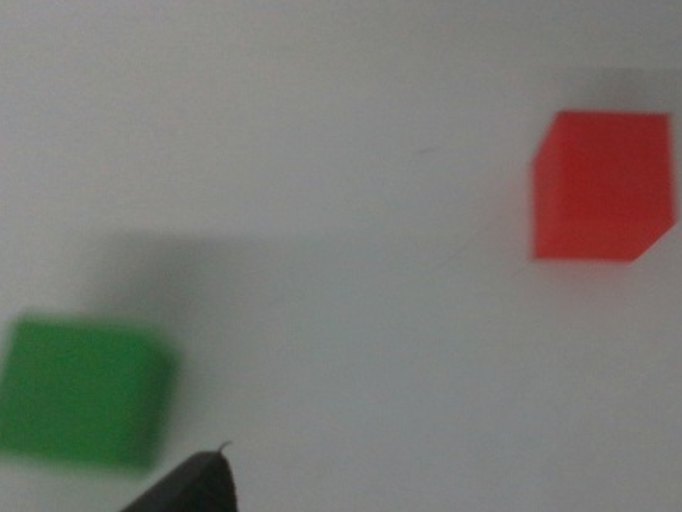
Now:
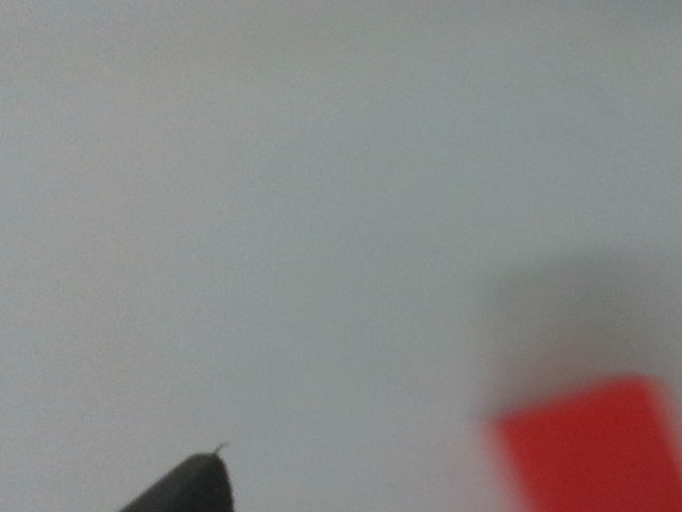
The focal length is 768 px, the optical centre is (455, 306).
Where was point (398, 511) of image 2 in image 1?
out of view
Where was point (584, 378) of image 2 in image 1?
out of view
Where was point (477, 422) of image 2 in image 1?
out of view
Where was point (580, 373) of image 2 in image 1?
out of view
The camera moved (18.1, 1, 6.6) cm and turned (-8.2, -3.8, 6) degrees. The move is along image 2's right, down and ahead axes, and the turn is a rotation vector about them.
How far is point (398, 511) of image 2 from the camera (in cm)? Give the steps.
In image 1: out of view, so can't triangulate
Depth ≈ 26.9 cm
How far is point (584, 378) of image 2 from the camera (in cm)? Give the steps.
In image 1: out of view, so can't triangulate
Depth ≈ 27.3 cm
